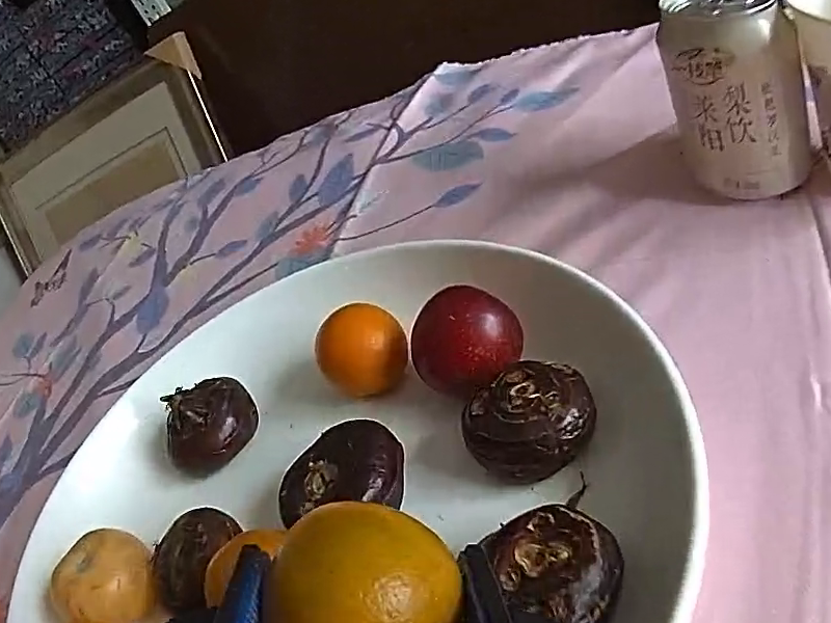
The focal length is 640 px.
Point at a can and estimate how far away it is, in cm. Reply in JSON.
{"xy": [726, 44], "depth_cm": 19.0}
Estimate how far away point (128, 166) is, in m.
1.152
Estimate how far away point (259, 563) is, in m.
0.114
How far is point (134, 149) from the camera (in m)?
1.128
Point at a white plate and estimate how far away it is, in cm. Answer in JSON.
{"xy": [646, 465], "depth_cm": 16.5}
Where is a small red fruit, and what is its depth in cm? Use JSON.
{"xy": [466, 334], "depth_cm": 20.9}
